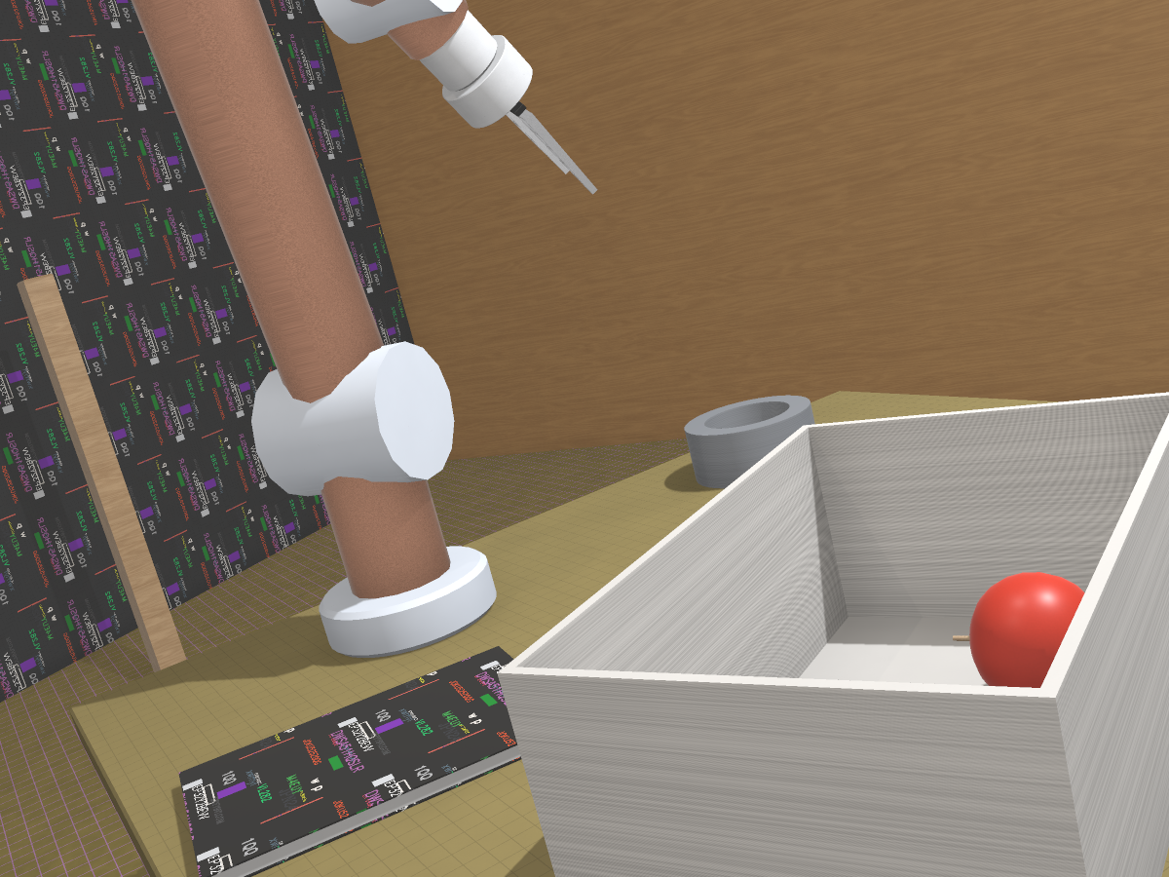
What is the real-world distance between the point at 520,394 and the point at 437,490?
513 millimetres

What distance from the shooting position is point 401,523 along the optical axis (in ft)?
2.765

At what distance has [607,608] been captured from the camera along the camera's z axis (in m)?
0.501

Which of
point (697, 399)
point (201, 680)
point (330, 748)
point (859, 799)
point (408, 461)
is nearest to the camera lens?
point (859, 799)

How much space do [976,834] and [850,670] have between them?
10.91 inches

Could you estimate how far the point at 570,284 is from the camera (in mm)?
4469

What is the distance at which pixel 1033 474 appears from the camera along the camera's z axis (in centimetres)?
61.8

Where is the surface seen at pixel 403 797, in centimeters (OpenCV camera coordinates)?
(-9.3, 18.4, 61.7)

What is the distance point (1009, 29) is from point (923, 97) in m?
0.303

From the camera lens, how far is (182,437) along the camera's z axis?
13.108ft

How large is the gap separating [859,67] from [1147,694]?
11.526 feet

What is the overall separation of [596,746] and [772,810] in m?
0.068

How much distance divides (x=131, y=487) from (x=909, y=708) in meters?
3.790

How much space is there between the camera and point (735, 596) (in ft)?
1.944

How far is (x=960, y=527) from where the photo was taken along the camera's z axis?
649mm

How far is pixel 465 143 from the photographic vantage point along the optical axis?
4.515m

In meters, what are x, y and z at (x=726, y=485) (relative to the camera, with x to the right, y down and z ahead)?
(0.121, 0.040, 1.022)

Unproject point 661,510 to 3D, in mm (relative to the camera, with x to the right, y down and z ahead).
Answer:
(65, 60, 1009)

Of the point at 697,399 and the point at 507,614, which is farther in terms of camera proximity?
the point at 697,399

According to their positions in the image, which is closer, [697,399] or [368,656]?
[368,656]

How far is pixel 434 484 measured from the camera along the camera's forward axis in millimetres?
4697

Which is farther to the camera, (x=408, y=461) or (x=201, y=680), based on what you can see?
(x=201, y=680)

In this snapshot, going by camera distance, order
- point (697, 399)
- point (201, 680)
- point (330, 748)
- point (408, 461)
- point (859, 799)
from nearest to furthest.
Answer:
point (859, 799) < point (330, 748) < point (408, 461) < point (201, 680) < point (697, 399)
